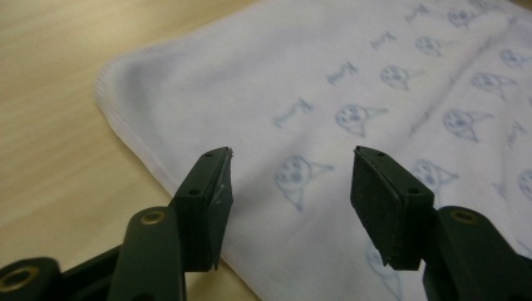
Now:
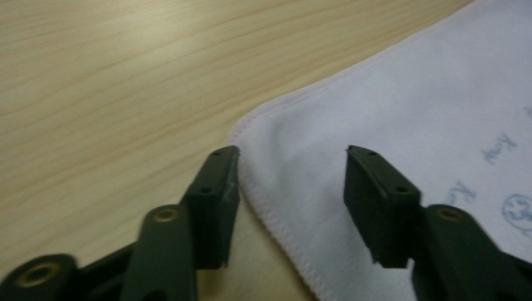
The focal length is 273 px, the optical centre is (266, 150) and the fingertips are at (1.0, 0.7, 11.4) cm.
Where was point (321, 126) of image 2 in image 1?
[183, 67]
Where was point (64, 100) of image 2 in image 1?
out of view
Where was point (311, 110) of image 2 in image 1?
[175, 58]
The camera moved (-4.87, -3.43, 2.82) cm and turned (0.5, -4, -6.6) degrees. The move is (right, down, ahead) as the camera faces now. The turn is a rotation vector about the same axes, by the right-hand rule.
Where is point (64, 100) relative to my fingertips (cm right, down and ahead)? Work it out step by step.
Same point in image 1: out of view, so can't triangulate
Depth ≈ 12.0 cm
Right of the camera = (x − centre x) × depth / focal length = (64 − 266) × 12.0 / 273 = -8.9 cm
Down from the camera = (y − centre y) × depth / focal length = (100 − 150) × 12.0 / 273 = -2.2 cm
Offset = (right, down, depth) − fingertips = (-8.9, -2.2, 12.0) − (1.0, 0.7, 11.4) = (-9.9, -2.9, 0.6) cm
If I closed now, would that point be between the fingertips? no
